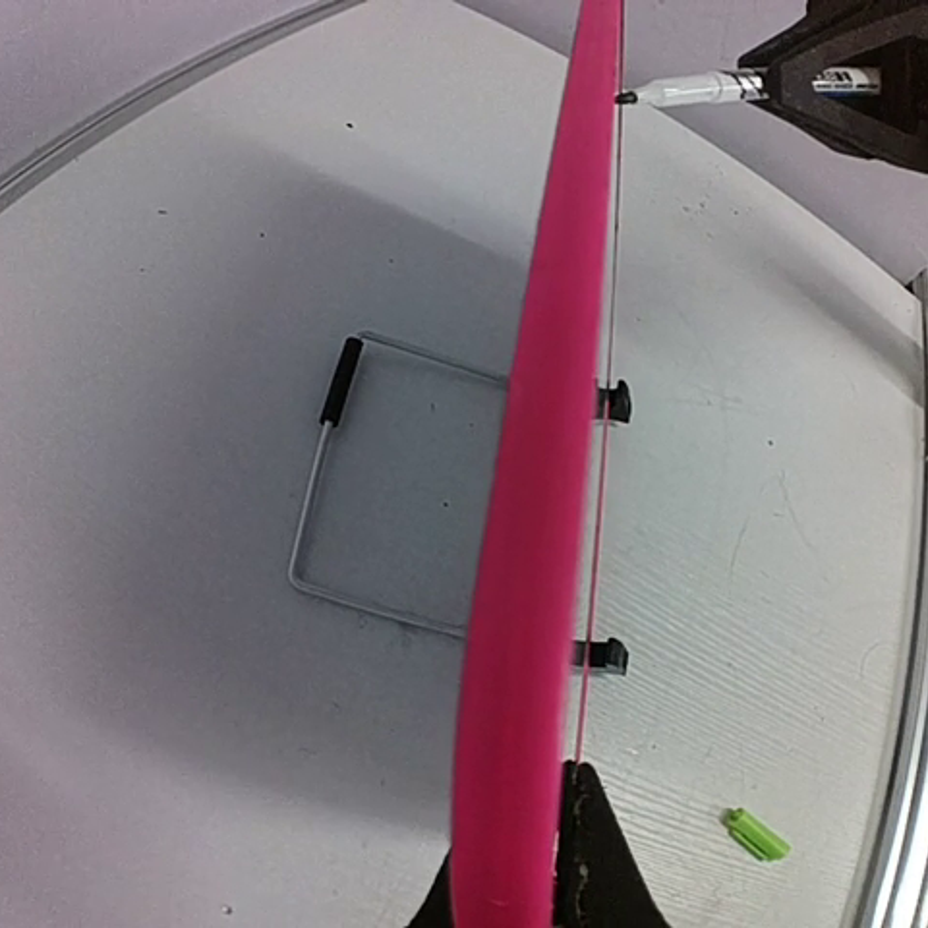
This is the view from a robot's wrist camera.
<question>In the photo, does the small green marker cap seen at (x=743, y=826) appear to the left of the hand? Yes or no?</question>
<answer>No.</answer>
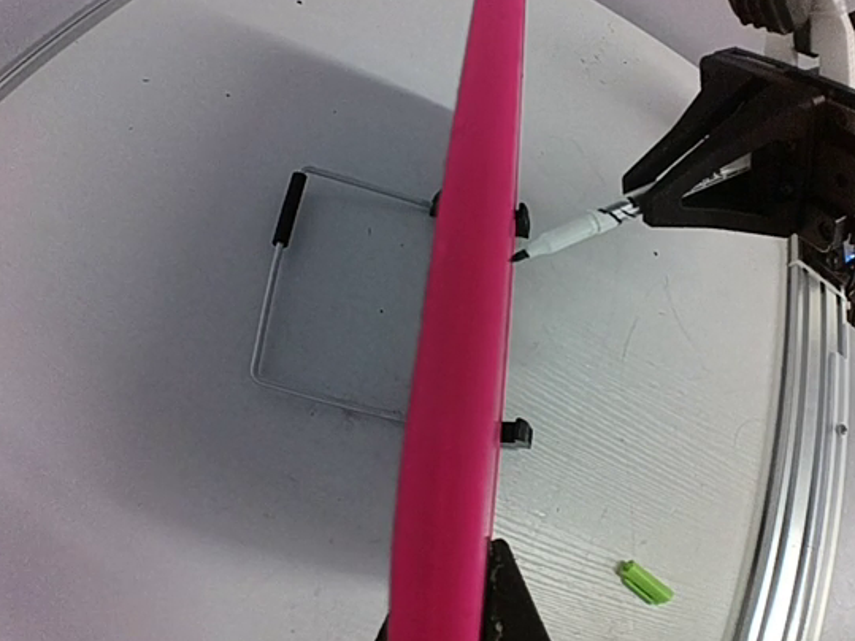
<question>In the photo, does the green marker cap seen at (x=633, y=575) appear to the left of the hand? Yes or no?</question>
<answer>No.</answer>
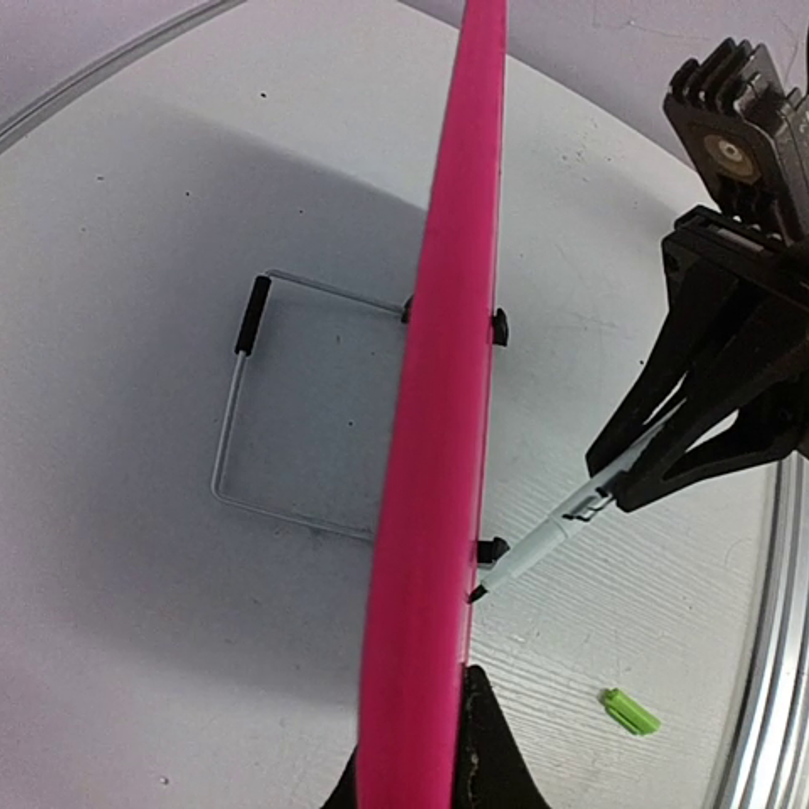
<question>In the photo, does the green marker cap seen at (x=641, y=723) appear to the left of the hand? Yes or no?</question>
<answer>No.</answer>
